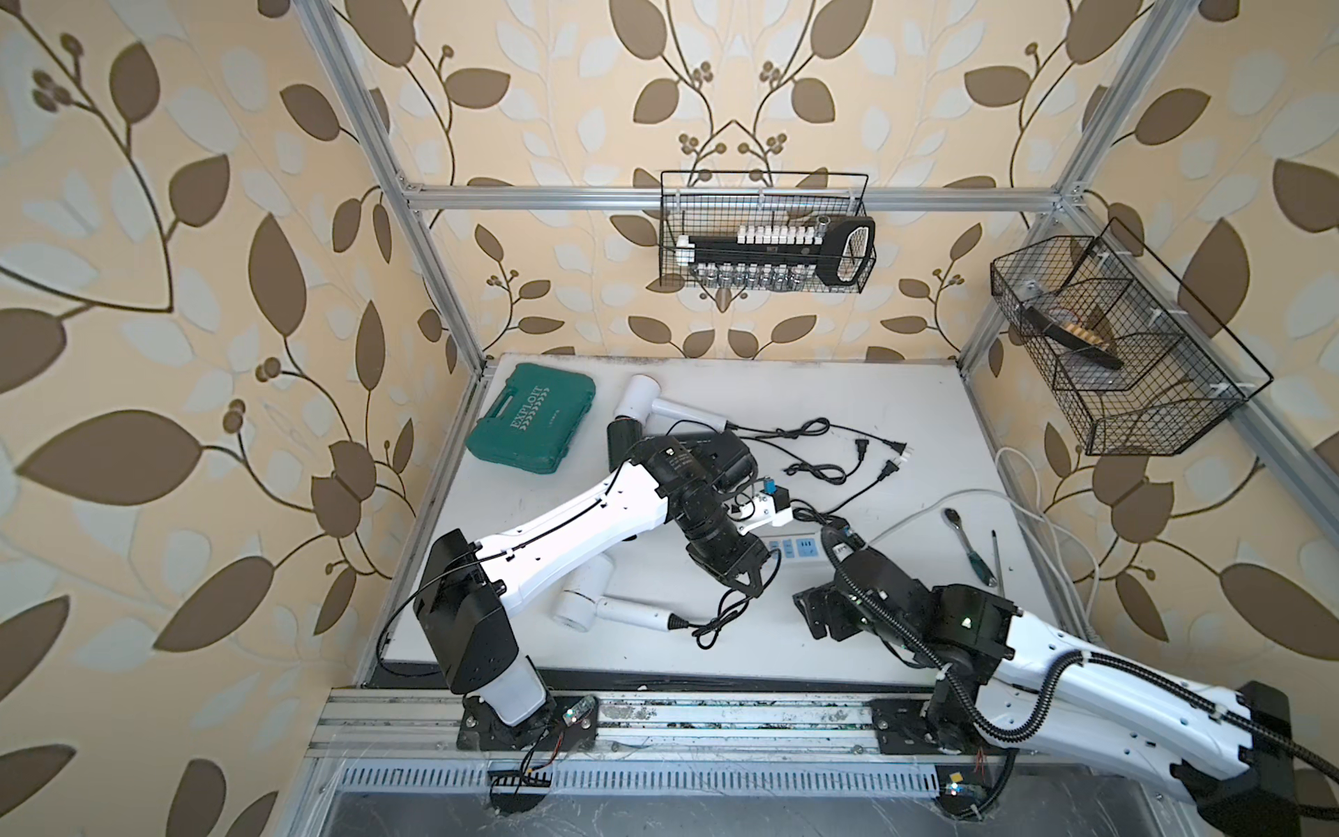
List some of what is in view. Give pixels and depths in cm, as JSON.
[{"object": "black white socket set", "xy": [835, 250], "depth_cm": 84.8}, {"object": "green plastic tool case", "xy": [531, 424], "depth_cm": 105.4}, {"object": "black brush in basket", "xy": [1086, 344], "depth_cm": 75.3}]
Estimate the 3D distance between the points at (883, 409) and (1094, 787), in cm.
69.2
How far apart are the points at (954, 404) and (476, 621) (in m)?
1.09
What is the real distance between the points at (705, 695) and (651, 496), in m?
0.44
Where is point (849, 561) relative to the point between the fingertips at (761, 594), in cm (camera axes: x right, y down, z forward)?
9.2, -6.9, -8.7
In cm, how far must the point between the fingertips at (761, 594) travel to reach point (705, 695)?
21.8
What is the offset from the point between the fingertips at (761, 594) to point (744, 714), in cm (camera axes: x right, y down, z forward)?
-1.5, 20.5, 7.5
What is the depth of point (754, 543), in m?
0.62
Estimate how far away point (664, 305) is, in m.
1.13
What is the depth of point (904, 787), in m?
0.71
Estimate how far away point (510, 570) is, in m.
0.45
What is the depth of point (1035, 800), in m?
0.69
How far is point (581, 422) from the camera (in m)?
1.11
